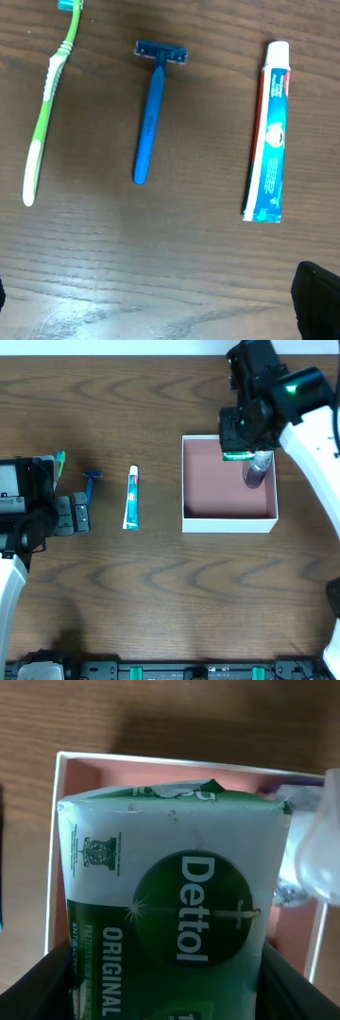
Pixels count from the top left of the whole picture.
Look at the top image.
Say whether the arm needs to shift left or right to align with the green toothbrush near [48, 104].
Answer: Should be left.
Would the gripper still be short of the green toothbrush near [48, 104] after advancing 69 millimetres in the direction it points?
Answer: Yes.
